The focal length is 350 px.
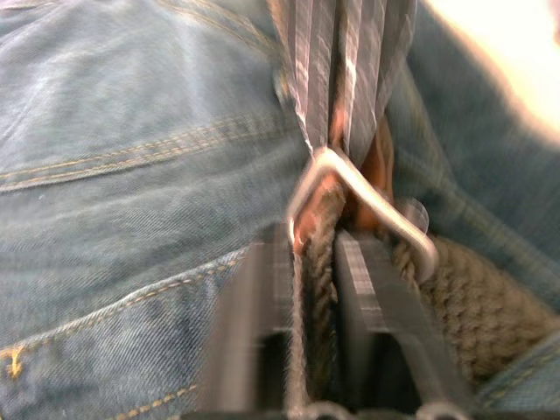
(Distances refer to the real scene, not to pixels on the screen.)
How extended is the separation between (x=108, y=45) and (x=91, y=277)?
5.20 inches

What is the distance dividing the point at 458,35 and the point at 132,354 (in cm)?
18.5

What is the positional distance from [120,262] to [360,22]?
10.5cm

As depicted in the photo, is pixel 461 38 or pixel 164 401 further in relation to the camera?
pixel 461 38

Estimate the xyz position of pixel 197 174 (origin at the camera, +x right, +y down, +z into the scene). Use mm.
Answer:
(-32, -14, 136)

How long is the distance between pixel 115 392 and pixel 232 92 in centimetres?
12.2

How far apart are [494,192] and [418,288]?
0.179 feet

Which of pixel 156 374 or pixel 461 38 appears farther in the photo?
pixel 461 38

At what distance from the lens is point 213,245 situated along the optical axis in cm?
11.7

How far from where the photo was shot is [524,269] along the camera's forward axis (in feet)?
0.327

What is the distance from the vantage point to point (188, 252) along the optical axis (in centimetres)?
11.7

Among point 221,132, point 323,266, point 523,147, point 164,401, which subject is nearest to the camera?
point 323,266

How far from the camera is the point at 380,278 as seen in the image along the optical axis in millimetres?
66

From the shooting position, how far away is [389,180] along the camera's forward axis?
0.276 ft

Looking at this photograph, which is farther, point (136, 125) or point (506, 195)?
point (136, 125)

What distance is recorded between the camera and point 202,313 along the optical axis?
0.346 feet

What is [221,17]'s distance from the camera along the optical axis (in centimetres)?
18.3

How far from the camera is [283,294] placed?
2.41 inches

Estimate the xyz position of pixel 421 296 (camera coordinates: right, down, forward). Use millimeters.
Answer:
(34, 21, 83)

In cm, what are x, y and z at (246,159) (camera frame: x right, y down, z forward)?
(-1.3, -1.9, 13.5)

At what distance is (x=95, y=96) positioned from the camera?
0.169 metres

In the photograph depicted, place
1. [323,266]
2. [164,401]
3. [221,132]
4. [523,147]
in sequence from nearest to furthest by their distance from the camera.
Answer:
[323,266] < [164,401] < [523,147] < [221,132]
